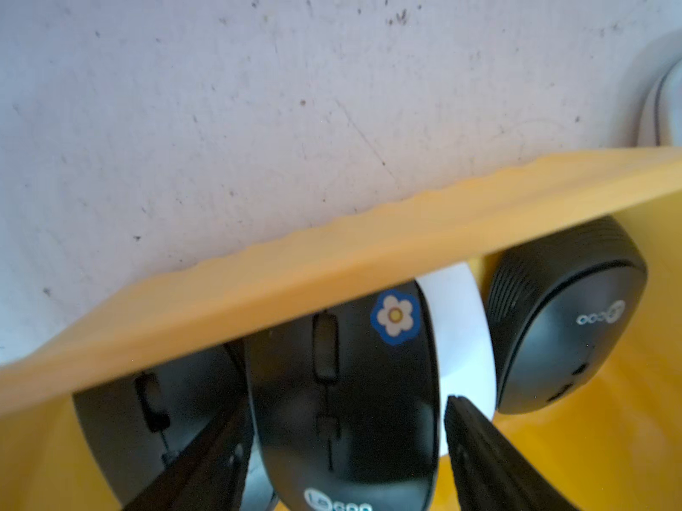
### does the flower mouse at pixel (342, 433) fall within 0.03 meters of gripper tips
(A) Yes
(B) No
(A)

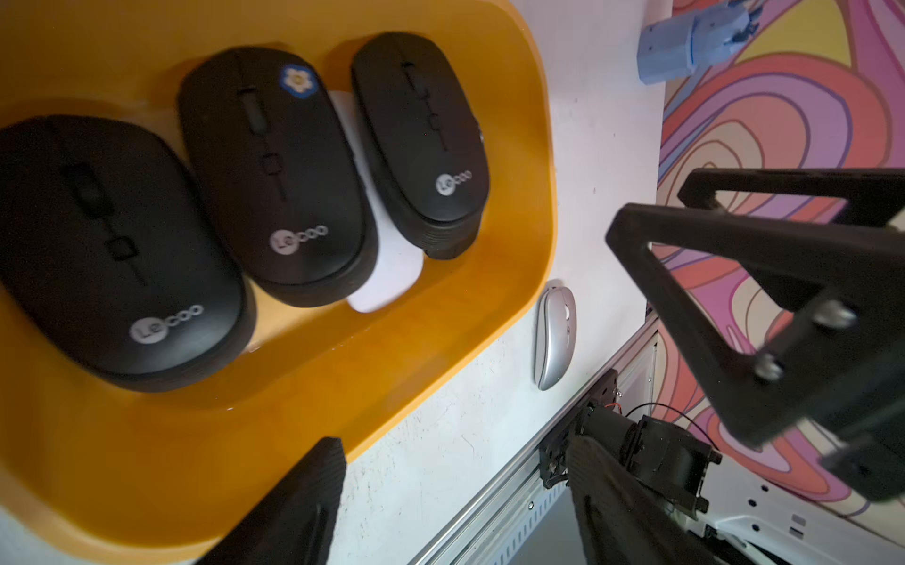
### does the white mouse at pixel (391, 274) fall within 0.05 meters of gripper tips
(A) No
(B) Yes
(A)

